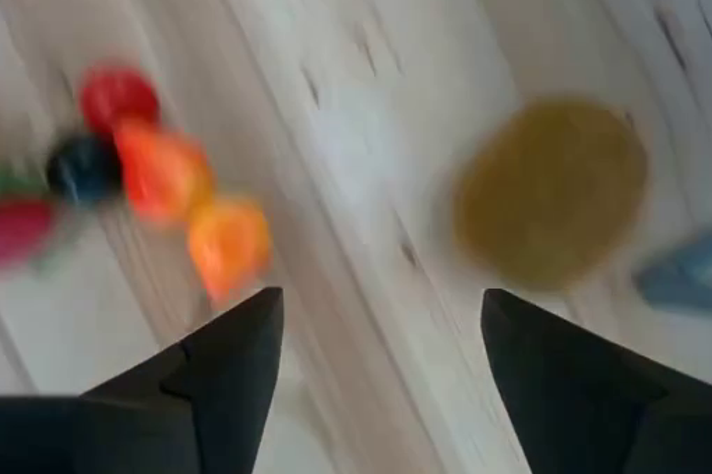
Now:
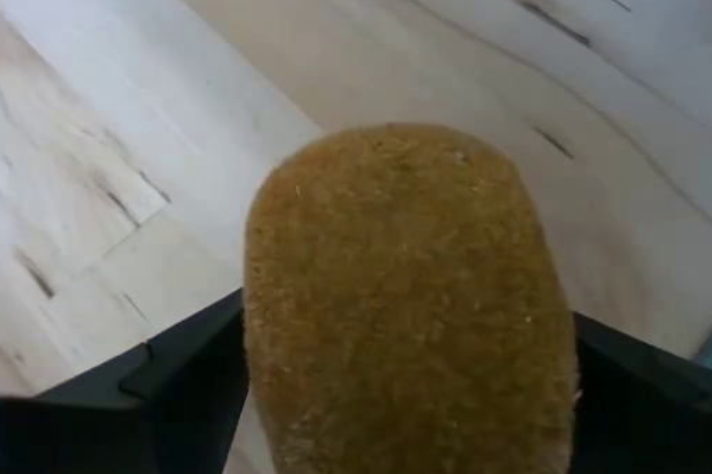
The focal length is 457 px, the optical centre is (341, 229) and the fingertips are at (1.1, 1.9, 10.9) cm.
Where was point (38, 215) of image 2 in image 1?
[316, 42]
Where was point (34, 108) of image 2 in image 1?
out of view
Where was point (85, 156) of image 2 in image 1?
[353, 12]
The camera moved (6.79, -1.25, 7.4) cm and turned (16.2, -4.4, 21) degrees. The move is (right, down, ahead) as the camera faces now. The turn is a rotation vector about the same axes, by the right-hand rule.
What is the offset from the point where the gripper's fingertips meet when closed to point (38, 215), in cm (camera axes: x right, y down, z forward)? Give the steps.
Match in image 1: (316, 42)
Lens distortion: small
Without the rotation = (316, 42) rotated by (-16.2, 4.4, -21) degrees = (313, 192)
Parallax in x = 313 - 38 = 275 px
Pixels from centre = 313 - 341 = -28 px
Depth = (focal length * move right - pixels from centre * move ahead) / parallax = (457 * 6.79 - (-28) * 7.4) / 275 = (3103.03 - (-207.2)) / 275 = 3310.23 / 275 = 12.0 cm
Right of the camera = (x - centre x) * depth / focal length = (38 - 341) * 12.0 / 457 = -8.0 cm
Down from the camera = (y - centre y) * depth / focal length = (215 - 229) * 12.0 / 457 = -0.4 cm
Offset = (right, down, depth) - fingertips = (-8.0, -0.4, 12.0) - (1.1, 1.9, 10.9) = (-9.1, -2.3, 1.1) cm
Is that point where the fingertips would close? no
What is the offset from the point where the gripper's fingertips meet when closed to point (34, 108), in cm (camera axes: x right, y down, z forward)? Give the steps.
Match in image 1: out of view, so can't triangulate
Estimated depth ~ 12.9 cm
Right of the camera ~ -8.8 cm
Down from the camera ~ -3.5 cm
Offset = (right, down, depth) - fingertips = (-8.8, -3.5, 12.9) - (1.1, 1.9, 10.9) = (-9.9, -5.4, 2.0) cm
Is that point where the fingertips would close? no
